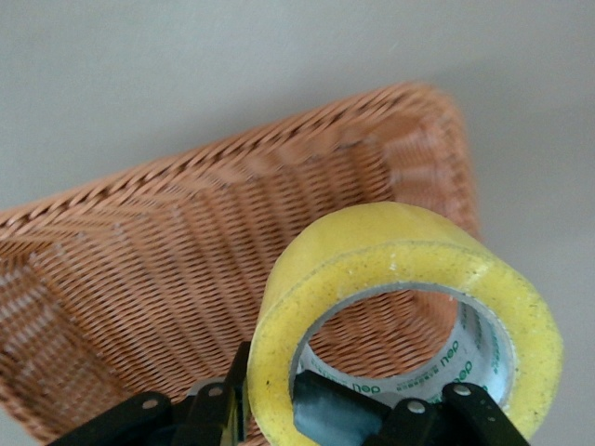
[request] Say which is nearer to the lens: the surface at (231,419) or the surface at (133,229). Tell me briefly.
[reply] It looks like the surface at (231,419) is nearer.
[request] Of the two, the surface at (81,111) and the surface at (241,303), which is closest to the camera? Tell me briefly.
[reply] It looks like the surface at (81,111) is nearer.
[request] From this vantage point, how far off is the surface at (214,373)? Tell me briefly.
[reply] Looks like 32.5cm.
